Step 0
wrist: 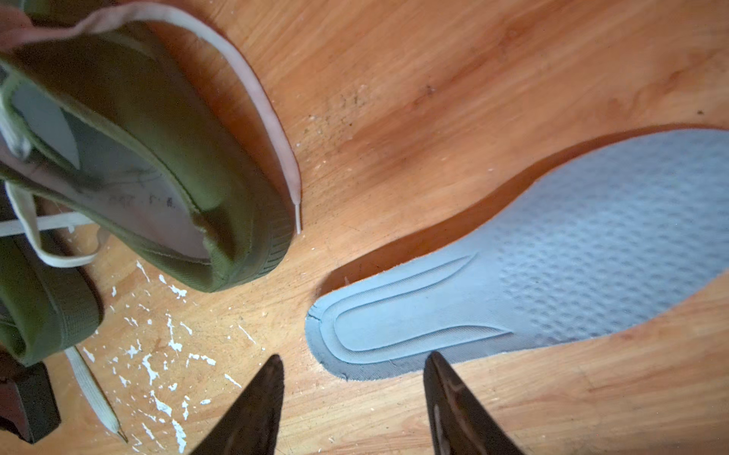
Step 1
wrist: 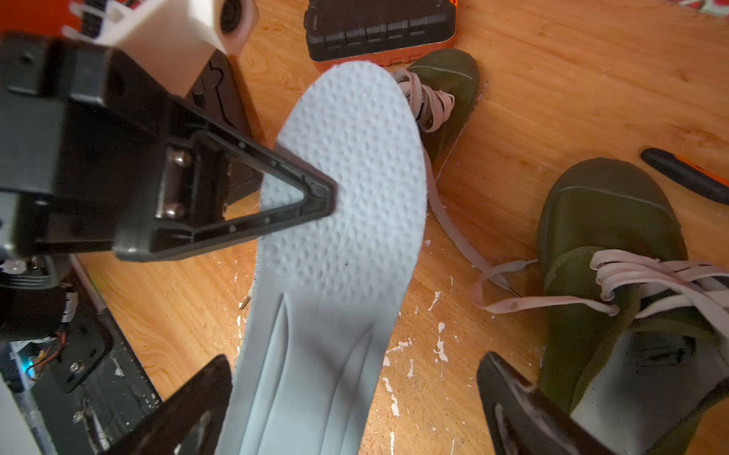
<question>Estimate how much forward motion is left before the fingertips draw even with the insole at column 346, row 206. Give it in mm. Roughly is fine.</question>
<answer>58 millimeters</answer>
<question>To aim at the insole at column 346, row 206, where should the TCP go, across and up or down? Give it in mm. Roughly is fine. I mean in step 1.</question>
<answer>6 millimeters left / 37 millimeters up</answer>
